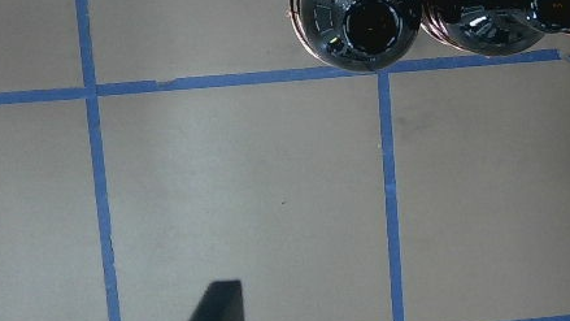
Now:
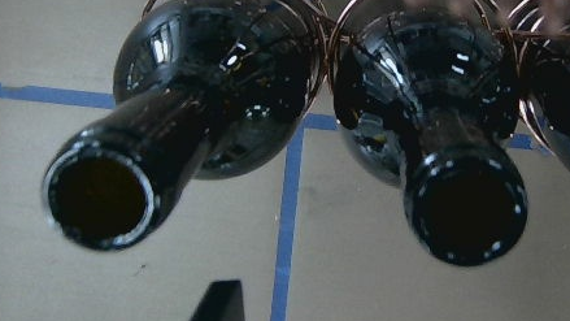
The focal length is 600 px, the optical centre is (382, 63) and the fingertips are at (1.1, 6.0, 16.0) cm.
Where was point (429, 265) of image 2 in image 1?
[501, 161]
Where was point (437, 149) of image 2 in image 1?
out of view
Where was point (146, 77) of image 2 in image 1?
[330, 10]
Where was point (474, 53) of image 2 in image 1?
out of view
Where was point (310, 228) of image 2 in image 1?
[406, 149]
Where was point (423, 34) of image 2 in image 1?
out of view
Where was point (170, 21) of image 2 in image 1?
out of view
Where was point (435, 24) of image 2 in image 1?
out of view
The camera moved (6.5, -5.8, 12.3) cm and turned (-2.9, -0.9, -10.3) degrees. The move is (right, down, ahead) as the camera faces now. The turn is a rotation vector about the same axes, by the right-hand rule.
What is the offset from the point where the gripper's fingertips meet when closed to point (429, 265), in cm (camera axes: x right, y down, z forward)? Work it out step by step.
Match in image 1: (501, 161)
Lens distortion: small
Without the rotation = (501, 161) rotated by (2.9, 0.9, 10.3) degrees = (493, 151)
Shift in y = 151 - 265 = -114 px
Pixels from centre = 151 - 63 = 88 px
Depth = (focal length * move down - pixels from centre * move ahead) / shift = (600 * (-5.8) - 88 * 12.3) / (-114) = (-3480 - 1082.4) / (-114) = -4562.4 / (-114) = 40.0 cm
Right of the camera = (x - centre x) * depth / focal length = (429 - 382) * 40.0 / 600 = 3.1 cm
Down from the camera = (y - centre y) * depth / focal length = (265 - 63) * 40.0 / 600 = 13.5 cm
From the fingertips = (right, down, depth) - fingertips = (3.1, 13.5, 40.0) - (1.1, 6.0, 16.0) = (2.0, 7.5, 24.0) cm
Would closing now pinch that exact spot? no
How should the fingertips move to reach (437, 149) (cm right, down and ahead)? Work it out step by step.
Match in image 1: out of view, so can't triangulate
Depth by eye: about 13.9 cm
Right of the camera = (x - centre x) * depth / focal length = (437 - 382) * 13.9 / 600 = 1.3 cm
Down from the camera = (y - centre y) * depth / focal length = (149 - 63) * 13.9 / 600 = 2.0 cm
From the fingertips = (right, down, depth) - fingertips = (1.3, 2.0, 13.9) - (1.1, 6.0, 16.0) = (0.2, -4.0, -2.1) cm
Would closing now pinch that exact spot? no
